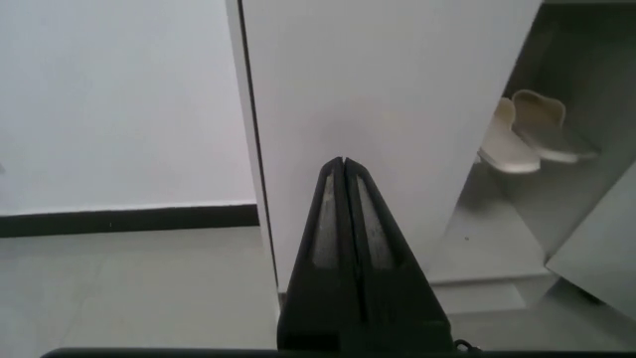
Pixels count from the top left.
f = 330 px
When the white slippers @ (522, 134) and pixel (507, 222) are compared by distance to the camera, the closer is the white slippers @ (522, 134).
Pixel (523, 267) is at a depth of fifty-seven centimetres.
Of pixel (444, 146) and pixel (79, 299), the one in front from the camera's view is pixel (444, 146).
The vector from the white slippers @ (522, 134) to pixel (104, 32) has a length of sixty-five centimetres.
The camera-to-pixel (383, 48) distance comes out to twenty-seven centimetres.
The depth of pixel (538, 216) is sixty centimetres.
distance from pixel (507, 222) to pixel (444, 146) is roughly thirty-nine centimetres
